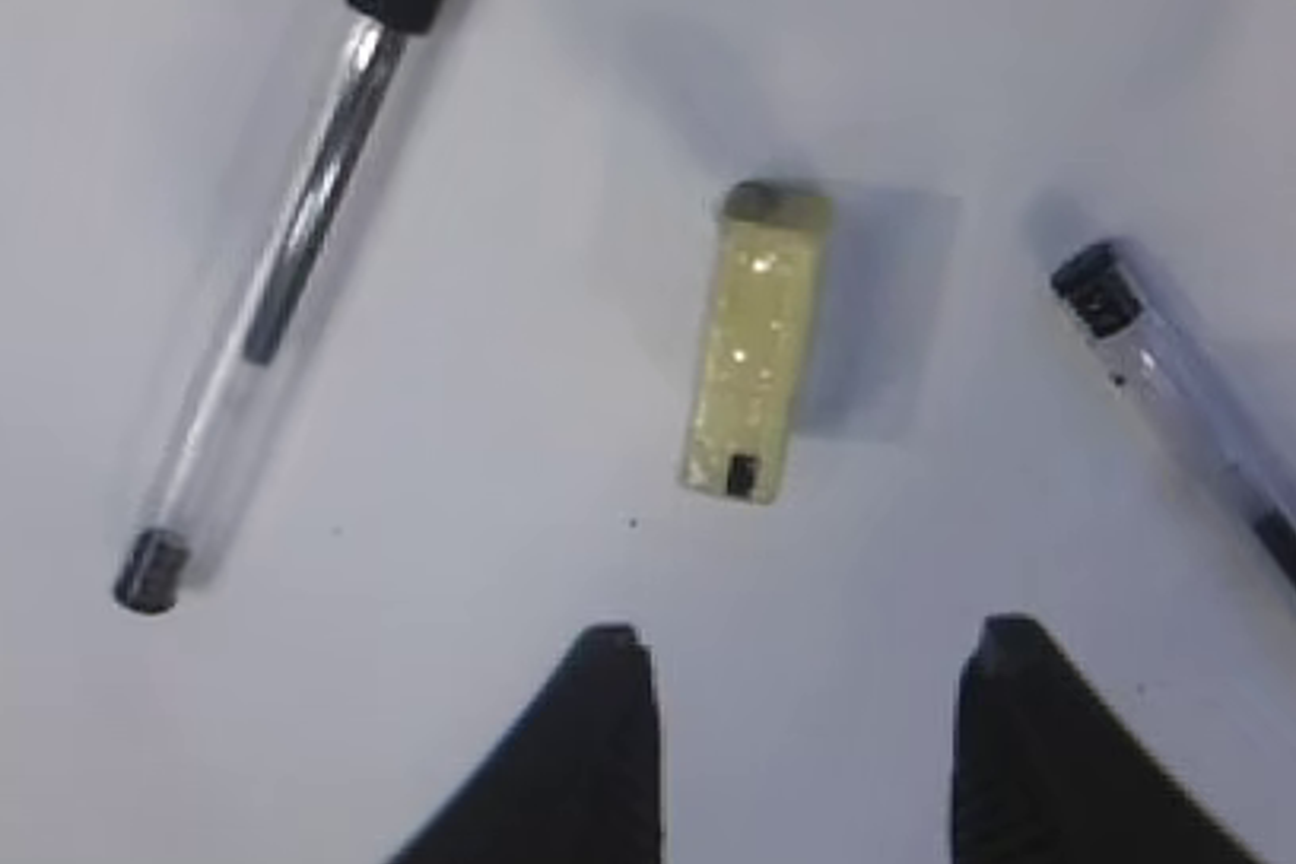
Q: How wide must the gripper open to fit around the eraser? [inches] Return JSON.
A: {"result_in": 0.5}
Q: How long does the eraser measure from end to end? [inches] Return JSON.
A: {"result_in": 1.4}
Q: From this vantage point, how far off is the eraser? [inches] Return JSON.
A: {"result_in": 6.7}
